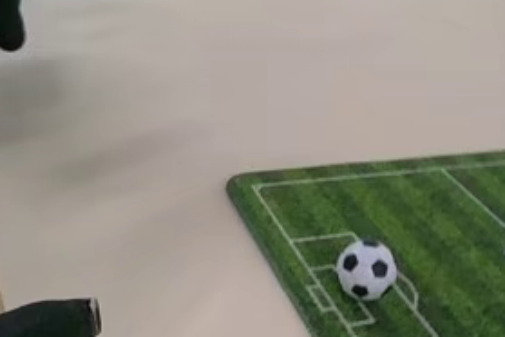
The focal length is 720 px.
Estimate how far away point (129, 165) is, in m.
0.339
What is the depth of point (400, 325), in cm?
26.0
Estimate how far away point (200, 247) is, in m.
0.290
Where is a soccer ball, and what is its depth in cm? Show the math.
Pixel: (368, 270)
Edges: (344, 290), (387, 248)
Apparent span = sqrt((387 - 344)^2 + (290 - 248)^2) = 60 px
Real span ≈ 2.2 cm
Distance from the camera = focal length * real span / apparent span = 720 * 2.2 / 60 = 26.4 cm
